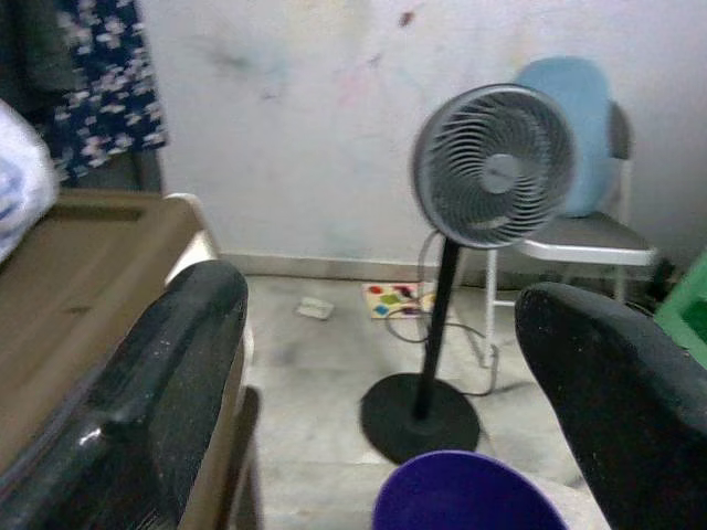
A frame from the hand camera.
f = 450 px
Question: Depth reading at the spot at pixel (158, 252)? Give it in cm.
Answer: Looking through the camera, the spot at pixel (158, 252) is about 37.3 cm away.

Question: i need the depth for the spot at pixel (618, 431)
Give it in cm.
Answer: The spot at pixel (618, 431) is at a depth of 6.9 cm.

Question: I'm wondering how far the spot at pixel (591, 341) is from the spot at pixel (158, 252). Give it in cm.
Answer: A string stretched from the spot at pixel (158, 252) to the spot at pixel (591, 341) would measure 36.2 cm.

